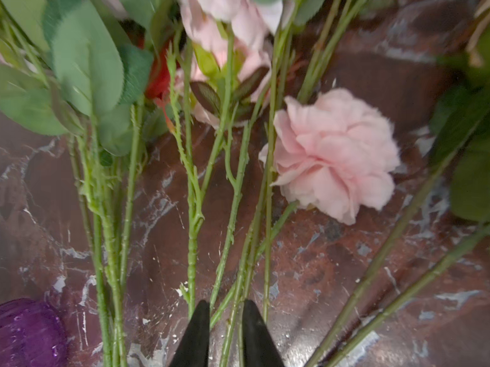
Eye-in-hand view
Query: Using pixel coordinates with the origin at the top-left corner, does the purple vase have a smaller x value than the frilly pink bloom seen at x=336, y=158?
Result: yes
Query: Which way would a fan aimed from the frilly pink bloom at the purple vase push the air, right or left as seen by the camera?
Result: left
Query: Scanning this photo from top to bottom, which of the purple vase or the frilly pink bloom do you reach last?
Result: the purple vase
